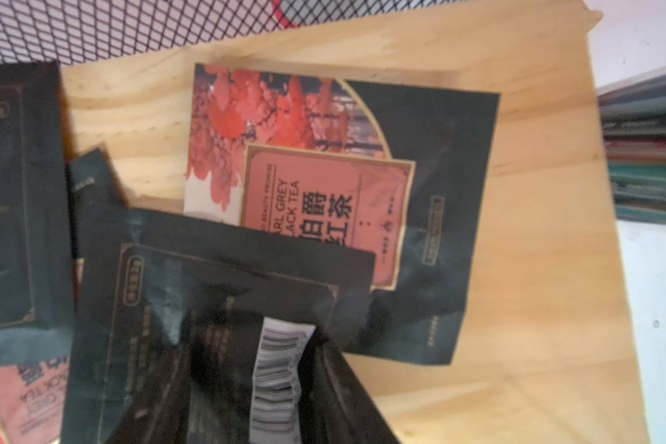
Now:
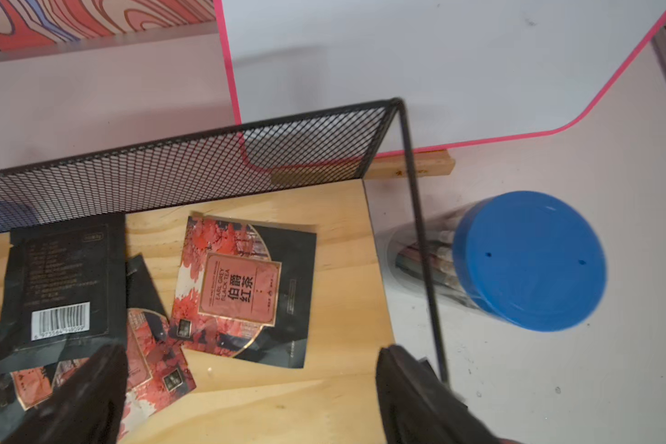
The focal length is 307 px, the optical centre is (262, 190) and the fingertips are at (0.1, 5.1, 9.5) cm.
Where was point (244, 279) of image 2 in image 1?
[333, 201]
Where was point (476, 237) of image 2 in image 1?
out of view
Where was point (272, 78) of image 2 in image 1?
out of view
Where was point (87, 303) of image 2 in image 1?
out of view
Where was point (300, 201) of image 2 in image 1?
[446, 32]
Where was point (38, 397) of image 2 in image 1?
out of view
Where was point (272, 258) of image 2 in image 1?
[394, 153]
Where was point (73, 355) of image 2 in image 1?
out of view
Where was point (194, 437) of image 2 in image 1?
out of view
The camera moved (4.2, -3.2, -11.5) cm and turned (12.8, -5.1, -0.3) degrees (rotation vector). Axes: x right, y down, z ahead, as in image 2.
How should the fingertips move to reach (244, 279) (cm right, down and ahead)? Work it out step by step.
Match in image 1: (333, 201)
Lens distortion: small
Corrected for the turn = (333, 201) rotated by (-12.8, 5.1, 0.3) degrees = (365, 273)
Shift in x = 365 - 244 = 121 px
Pixels from centre = 365 - 262 = 103 px
Depth = (focal length * move right - pixels from centre * move ahead) / shift = (307 * 4.2 - 103 * (-11.5)) / 121 = (1289.4 - (-1184.5)) / 121 = 2473.9 / 121 = 20.4 cm
Right of the camera ~ -1.2 cm
Down from the camera ~ 5.5 cm
From the fingertips = (right, down, depth) - fingertips = (-1.2, 5.5, 20.4) - (0.1, 5.1, 9.5) = (-1.3, 0.4, 10.9) cm
Between the fingers? no
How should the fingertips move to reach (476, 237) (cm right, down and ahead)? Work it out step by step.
Match in image 1: out of view, so can't triangulate
Estimated depth ~ 16.3 cm
Right of the camera = (x - centre x) * depth / focal length = (476 - 262) * 16.3 / 307 = 11.4 cm
Down from the camera = (y - centre y) * depth / focal length = (237 - 190) * 16.3 / 307 = 2.5 cm
From the fingertips = (right, down, depth) - fingertips = (11.4, 2.5, 16.3) - (0.1, 5.1, 9.5) = (11.3, -2.6, 6.8) cm
Between the fingers? no
